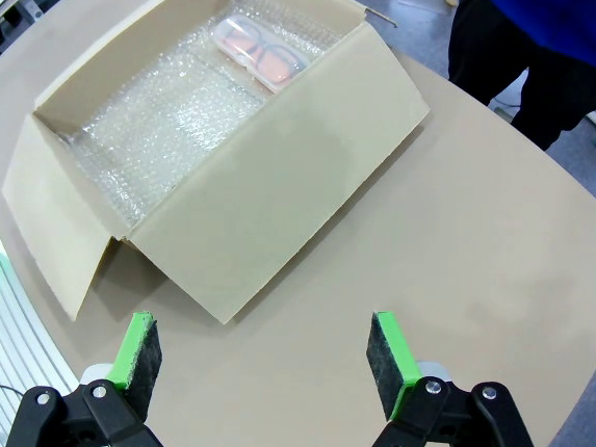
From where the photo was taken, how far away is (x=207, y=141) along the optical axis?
0.45 metres

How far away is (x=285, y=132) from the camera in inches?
13.80

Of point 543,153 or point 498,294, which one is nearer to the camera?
point 498,294

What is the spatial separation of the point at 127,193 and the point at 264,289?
210 millimetres

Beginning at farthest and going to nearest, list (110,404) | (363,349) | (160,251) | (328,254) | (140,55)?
(140,55) > (328,254) > (363,349) > (160,251) > (110,404)

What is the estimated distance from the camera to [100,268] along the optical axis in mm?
411

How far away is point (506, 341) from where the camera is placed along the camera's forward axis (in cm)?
33.9

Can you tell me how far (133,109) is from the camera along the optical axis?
475 millimetres

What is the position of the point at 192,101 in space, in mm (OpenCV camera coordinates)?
(-139, -163, 469)

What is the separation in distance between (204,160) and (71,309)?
21.1cm

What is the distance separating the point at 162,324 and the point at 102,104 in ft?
1.04

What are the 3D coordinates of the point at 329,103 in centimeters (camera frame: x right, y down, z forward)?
(3.1, -12.0, 36.3)

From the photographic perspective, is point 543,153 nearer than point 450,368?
No

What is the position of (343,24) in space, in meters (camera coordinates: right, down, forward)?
(0.057, -0.243, 0.413)

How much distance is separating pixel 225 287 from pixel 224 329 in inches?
2.17

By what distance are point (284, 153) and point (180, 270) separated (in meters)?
0.15

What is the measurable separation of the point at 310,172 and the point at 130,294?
9.65 inches

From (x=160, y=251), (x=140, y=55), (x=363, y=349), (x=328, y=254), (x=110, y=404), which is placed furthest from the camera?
(x=140, y=55)

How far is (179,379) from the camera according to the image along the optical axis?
361mm

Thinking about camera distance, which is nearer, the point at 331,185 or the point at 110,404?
the point at 110,404

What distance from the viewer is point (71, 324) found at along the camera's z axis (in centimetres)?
39.3

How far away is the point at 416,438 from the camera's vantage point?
0.244ft

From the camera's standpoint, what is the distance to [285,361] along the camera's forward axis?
1.178 feet
